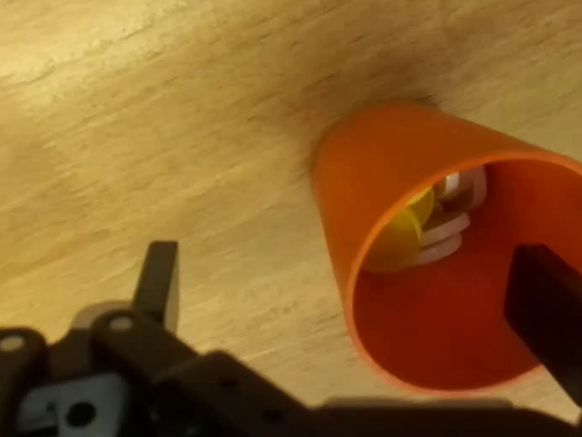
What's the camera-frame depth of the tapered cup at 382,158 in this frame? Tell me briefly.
Roughly 0.19 meters.
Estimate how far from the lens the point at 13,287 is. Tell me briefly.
That's 0.24 meters.
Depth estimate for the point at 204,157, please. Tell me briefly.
I'd say 0.23 meters.
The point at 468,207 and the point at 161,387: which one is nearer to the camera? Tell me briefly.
The point at 161,387 is closer to the camera.
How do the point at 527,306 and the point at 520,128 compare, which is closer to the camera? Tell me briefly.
The point at 527,306, it seems.
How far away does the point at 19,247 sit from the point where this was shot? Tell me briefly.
It's roughly 0.23 meters from the lens.
